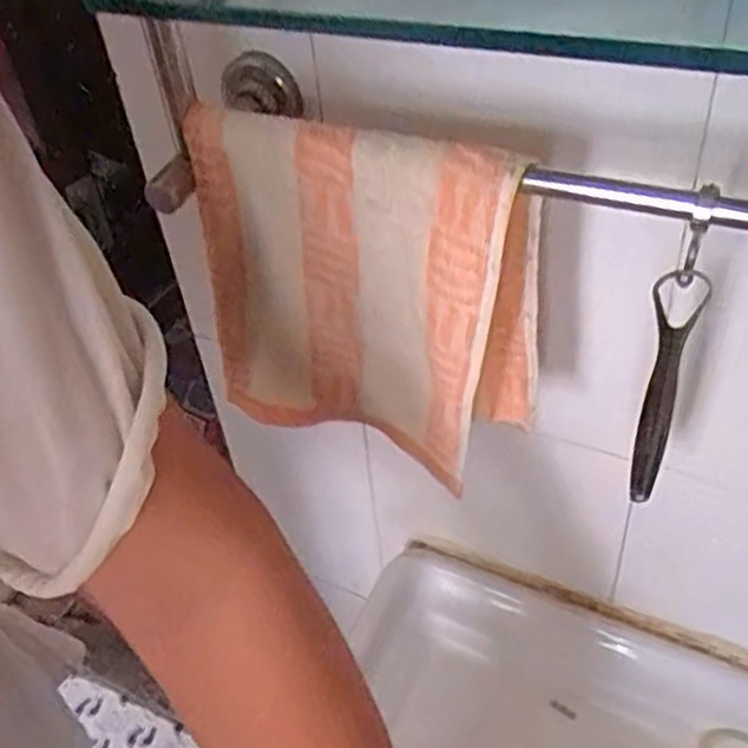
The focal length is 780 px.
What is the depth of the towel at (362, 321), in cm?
41.4
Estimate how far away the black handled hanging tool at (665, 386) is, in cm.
35.8
